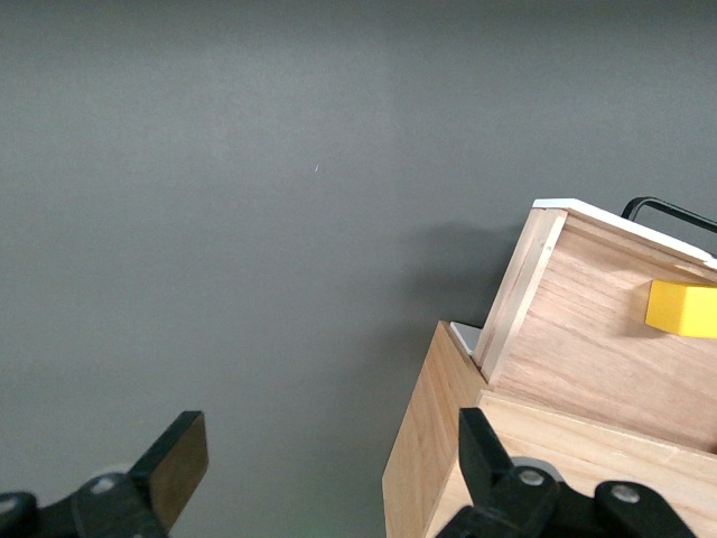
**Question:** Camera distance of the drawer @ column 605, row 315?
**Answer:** 0.46 m

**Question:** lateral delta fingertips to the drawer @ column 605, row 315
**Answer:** 0.27 m to the right

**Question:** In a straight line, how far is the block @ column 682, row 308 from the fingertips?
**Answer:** 0.42 m

